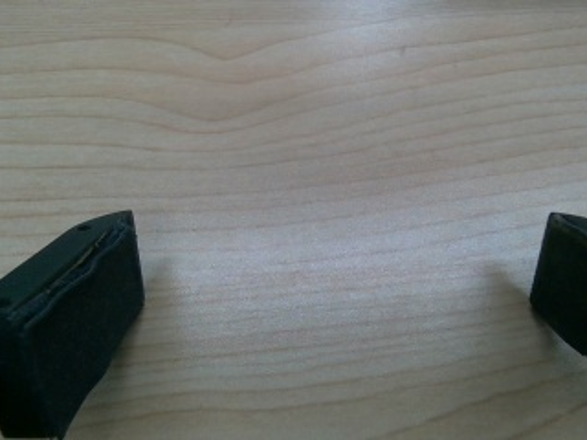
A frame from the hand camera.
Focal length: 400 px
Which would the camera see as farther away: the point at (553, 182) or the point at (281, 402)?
the point at (553, 182)
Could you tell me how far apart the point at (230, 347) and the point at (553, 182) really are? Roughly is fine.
approximately 4 inches
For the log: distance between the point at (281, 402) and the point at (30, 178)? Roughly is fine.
approximately 4 inches
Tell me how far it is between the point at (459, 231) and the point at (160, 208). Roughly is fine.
approximately 3 inches
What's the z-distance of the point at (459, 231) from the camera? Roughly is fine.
approximately 4 inches
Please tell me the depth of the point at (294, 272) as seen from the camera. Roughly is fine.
approximately 4 inches
